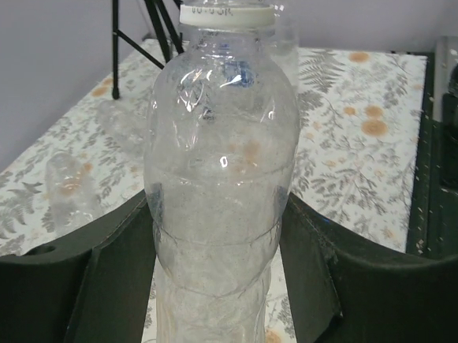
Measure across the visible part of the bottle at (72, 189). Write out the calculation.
True size ≈ 7.7 cm
Edges: (49, 197), (91, 183)
Size in the image = sqrt((91 - 49)^2 + (197 - 183)^2) = 44 px
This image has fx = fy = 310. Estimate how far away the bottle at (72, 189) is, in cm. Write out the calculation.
Depth = focal length * true size / size in the image = 310 * 7.7 / 44 = 54.2 cm
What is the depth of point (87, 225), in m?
0.095
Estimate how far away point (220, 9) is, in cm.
8.7
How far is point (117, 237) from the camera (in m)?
0.085
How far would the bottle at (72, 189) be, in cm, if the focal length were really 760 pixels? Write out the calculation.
Depth = focal length * true size / size in the image = 760 * 7.7 / 44 = 133.0 cm
